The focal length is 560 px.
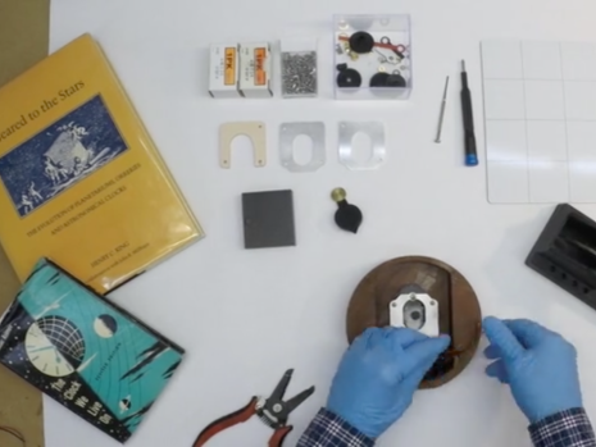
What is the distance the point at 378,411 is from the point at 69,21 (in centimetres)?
82

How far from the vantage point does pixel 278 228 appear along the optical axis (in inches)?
35.8

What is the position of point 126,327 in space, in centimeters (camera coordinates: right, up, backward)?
(-27, -16, -90)

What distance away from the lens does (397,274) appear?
0.89 metres

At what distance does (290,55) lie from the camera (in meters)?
0.95

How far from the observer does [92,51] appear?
0.94 m

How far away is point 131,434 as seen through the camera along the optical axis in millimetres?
899

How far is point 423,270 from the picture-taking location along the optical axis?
89 centimetres

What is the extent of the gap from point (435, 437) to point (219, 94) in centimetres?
66

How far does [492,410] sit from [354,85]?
57 centimetres

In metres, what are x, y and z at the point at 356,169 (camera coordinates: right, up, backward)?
(0.10, 0.09, -0.93)

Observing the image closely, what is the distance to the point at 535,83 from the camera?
0.94 meters

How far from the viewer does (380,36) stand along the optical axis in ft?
3.13

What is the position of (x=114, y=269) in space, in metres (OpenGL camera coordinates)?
(-0.30, -0.07, -0.92)

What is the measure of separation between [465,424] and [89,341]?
61 centimetres

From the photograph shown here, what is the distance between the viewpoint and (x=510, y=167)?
36.2 inches

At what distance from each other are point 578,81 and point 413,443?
668mm

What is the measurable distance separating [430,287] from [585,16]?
55 centimetres
